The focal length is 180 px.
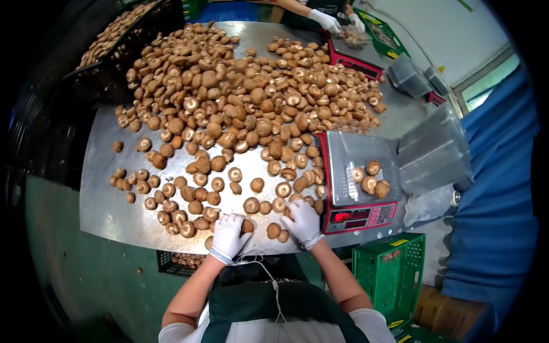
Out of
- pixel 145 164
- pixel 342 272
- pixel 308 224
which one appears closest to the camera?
pixel 342 272

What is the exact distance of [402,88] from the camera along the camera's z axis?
754mm

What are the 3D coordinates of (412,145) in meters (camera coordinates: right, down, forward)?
(0.534, -0.118, 0.523)

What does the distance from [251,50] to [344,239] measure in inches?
31.93

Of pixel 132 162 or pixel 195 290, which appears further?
pixel 132 162

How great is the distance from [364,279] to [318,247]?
0.536 meters

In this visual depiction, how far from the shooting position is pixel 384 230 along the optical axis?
577 mm

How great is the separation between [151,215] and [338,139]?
24.53 inches

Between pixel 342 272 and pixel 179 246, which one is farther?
pixel 179 246

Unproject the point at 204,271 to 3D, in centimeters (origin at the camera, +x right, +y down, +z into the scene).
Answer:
(-16.9, 22.8, 35.1)

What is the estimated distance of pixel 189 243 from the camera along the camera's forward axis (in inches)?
18.33

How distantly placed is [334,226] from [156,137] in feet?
2.111

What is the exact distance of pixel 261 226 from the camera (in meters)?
0.504

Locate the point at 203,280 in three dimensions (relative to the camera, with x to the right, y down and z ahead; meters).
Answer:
(-0.169, 0.245, 0.336)

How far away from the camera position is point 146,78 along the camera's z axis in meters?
0.419

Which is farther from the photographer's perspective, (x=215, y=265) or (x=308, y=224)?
(x=308, y=224)

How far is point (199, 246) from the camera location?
470 mm

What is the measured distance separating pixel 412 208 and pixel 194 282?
0.765 metres

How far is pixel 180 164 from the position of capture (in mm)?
507

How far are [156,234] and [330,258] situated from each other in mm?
520

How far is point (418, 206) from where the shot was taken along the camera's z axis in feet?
1.632

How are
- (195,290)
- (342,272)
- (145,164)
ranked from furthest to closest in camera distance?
(145,164) > (342,272) > (195,290)

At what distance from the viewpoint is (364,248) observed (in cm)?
73.2
